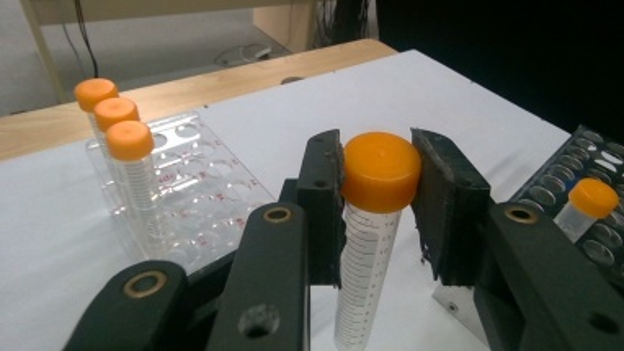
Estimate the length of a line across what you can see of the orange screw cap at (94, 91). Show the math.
Physical size ≈ 2.1 cm
Edges: (77, 102), (110, 82)
Size in pixels = √((110 − 77)² + (102 − 82)²) = 39 px
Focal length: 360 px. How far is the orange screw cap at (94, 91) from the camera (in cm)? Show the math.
Distance from the camera = focal length × physical size ÷ size in pixels = 360 × 2.1 ÷ 39 = 19.4 cm
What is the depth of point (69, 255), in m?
0.250
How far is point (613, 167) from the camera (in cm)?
31.6
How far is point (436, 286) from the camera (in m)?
0.279
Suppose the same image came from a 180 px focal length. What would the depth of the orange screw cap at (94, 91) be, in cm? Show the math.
Distance from the camera = focal length × physical size ÷ size in pixels = 180 × 2.1 ÷ 39 = 9.7 cm
